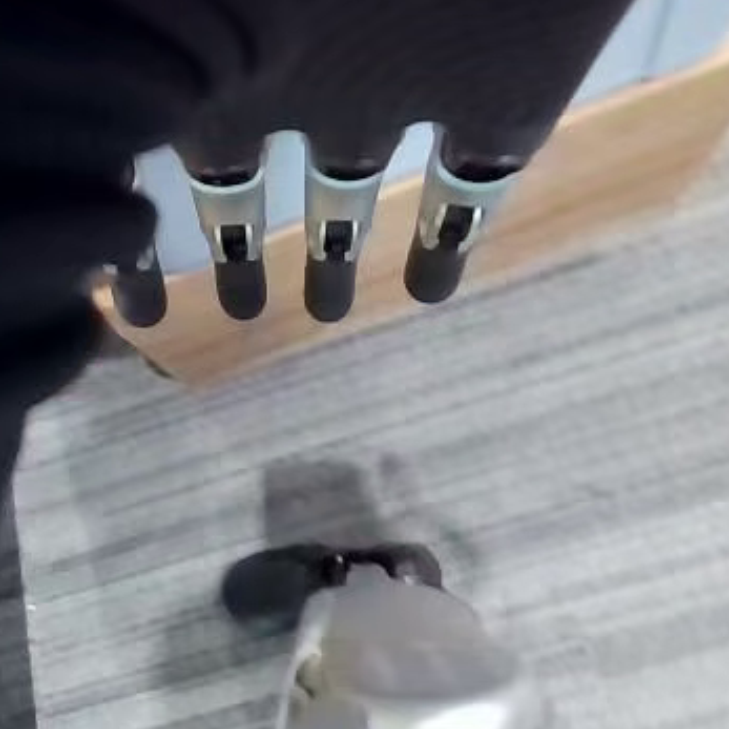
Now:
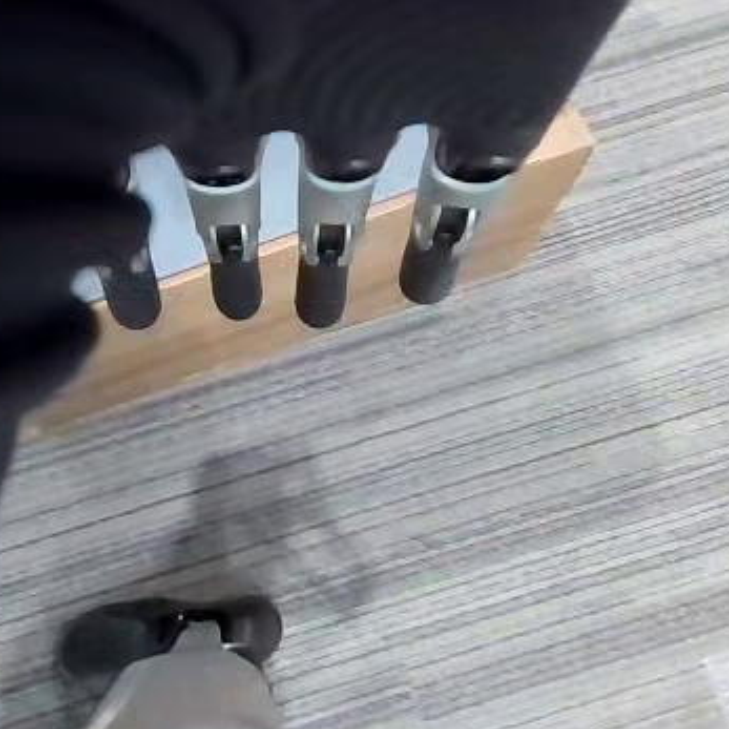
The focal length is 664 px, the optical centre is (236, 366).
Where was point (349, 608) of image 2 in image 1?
[513, 558]
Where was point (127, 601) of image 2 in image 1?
[280, 546]
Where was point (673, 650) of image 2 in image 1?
out of view
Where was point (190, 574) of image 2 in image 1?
[341, 521]
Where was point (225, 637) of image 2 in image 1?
[388, 580]
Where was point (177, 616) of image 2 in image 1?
[337, 559]
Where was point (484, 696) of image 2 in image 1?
[669, 653]
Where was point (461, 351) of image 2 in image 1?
[623, 292]
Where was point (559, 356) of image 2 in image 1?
out of view
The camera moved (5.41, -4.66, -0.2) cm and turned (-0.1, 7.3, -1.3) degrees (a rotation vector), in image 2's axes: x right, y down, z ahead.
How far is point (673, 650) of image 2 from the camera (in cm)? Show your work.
Match in image 1: out of view, so can't triangulate
Estimated depth: about 55.4 cm
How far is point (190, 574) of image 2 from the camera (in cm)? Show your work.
Match in image 1: (341, 521)
Lens distortion: small
Without the rotation = (341, 521) rotated by (0.1, -7.3, 1.3) degrees = (252, 519)
Disparity in x = 252 - 190 = 62 px
Pixels from centre = 252 - 236 = 16 px
Depth = (focal length * move right - pixels from centre * move ahead) / disparity = (664 * 5.41 - 16 * (-0.2)) / 62 = (3592.24 - (-3.2)) / 62 = 3595.44 / 62 = 58.0 cm
